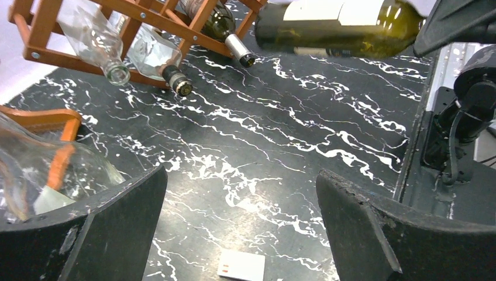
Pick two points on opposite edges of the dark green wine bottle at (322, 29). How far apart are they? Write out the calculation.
True span ≈ 21.8 cm
Endpoints: (254, 29), (419, 29)
Apparent span = 419 - 254 = 165 px
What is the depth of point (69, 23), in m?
0.353
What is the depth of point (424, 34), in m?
0.275
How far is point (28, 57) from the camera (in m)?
0.328
